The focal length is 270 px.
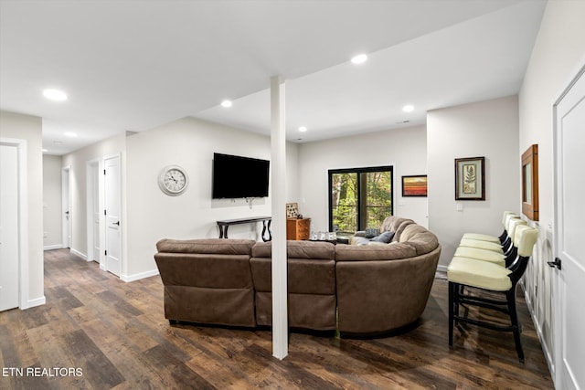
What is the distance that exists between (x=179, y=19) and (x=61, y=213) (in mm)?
7839

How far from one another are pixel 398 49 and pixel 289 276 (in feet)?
7.78

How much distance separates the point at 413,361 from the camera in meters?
2.18

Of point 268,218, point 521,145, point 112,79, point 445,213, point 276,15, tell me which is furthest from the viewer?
point 268,218

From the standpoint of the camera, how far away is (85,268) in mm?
5160

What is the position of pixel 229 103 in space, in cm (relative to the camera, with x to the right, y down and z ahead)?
(-93, -136, 407)

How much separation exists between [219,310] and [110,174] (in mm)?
3517

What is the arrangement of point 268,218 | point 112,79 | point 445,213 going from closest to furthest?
point 112,79 → point 445,213 → point 268,218

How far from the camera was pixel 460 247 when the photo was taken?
129 inches

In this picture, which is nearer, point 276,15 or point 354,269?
point 276,15

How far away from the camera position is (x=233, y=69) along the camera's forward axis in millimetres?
2273

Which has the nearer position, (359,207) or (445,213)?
(445,213)

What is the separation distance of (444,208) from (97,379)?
482cm

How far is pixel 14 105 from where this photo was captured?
3.06 metres

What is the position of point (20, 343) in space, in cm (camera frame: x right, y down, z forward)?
(-255, 140, 256)

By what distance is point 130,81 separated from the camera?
97.3 inches

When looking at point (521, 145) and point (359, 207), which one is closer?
point (521, 145)

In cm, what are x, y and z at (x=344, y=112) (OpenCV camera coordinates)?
(89, -141, 470)

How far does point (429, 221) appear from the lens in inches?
183

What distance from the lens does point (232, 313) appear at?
2.68 metres

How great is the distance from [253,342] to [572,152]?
104 inches

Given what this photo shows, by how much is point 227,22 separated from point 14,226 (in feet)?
12.3

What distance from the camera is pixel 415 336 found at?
100 inches
